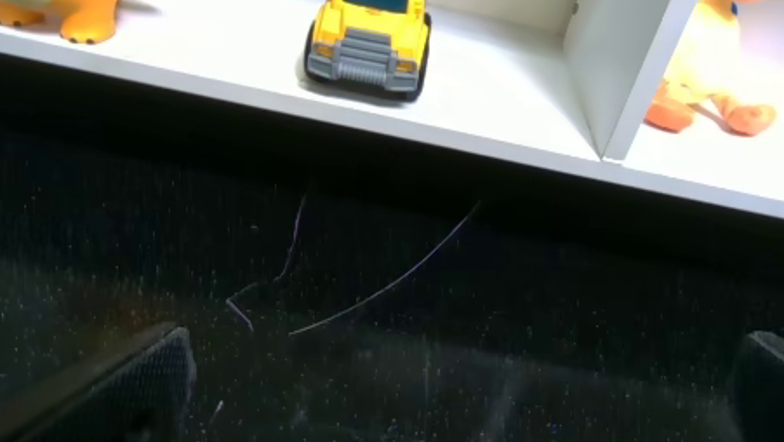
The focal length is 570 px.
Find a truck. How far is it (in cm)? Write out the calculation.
Position in the image: (372, 26)
Endpoints: (327, 0), (429, 22)
Size in pixels = √((429 - 327)² + (22 - 0)²) = 104 px
Real size ≈ 5.2 cm
Distance from the camera = focal length · real size / size in pixels = 570 · 5.2 / 104 = 28.5 cm
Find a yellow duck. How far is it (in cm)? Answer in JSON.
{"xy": [701, 73], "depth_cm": 35.0}
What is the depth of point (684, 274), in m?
0.382
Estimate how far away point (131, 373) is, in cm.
8.2
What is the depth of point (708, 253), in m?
0.408
